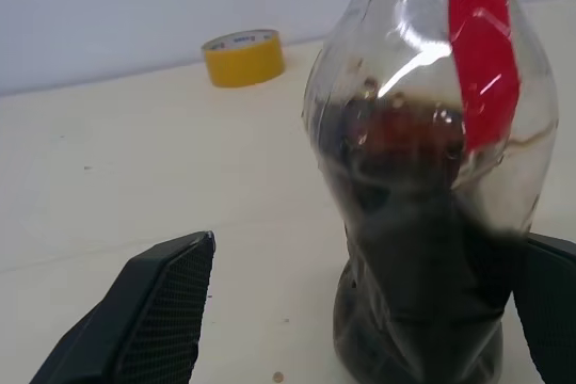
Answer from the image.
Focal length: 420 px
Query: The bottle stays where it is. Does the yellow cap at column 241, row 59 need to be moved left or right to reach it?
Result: right
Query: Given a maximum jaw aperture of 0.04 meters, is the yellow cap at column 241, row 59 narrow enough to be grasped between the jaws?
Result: no
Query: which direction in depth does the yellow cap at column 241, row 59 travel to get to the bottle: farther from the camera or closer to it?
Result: closer
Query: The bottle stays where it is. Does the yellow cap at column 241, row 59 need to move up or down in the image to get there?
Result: down
